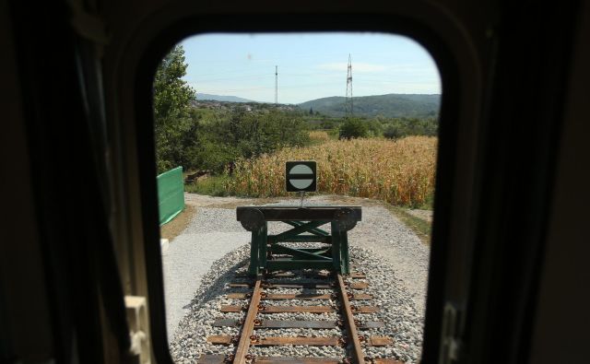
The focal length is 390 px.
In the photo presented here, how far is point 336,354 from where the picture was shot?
3.88 m

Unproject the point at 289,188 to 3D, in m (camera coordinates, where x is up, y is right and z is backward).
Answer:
(-0.09, -0.07, -5.53)

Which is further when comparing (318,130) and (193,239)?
(318,130)

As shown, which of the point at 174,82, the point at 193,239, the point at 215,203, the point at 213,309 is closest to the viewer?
the point at 213,309

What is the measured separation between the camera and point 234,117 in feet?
71.8

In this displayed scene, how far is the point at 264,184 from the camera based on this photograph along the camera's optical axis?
1266cm

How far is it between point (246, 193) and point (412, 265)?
24.6 feet

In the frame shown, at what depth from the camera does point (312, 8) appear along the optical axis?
5.62 feet

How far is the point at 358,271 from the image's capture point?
6047mm

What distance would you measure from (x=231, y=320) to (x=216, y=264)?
76.5 inches

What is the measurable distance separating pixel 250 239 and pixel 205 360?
4178 mm

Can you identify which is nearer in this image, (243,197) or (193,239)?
(193,239)

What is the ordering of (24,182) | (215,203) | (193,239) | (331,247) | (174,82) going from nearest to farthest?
1. (24,182)
2. (331,247)
3. (193,239)
4. (215,203)
5. (174,82)

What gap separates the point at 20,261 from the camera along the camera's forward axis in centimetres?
167

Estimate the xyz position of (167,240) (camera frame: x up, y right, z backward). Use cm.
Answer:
(-111, -243, -738)

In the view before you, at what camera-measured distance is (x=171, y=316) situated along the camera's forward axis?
15.7ft

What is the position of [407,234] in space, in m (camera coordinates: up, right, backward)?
(-1.10, 2.35, -8.12)

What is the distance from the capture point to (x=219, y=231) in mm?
8562

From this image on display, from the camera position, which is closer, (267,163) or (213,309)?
(213,309)

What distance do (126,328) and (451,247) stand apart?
5.25 ft

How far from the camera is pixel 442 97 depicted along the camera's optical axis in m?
1.87

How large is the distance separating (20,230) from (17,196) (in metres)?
0.15

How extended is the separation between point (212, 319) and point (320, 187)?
8.07 meters
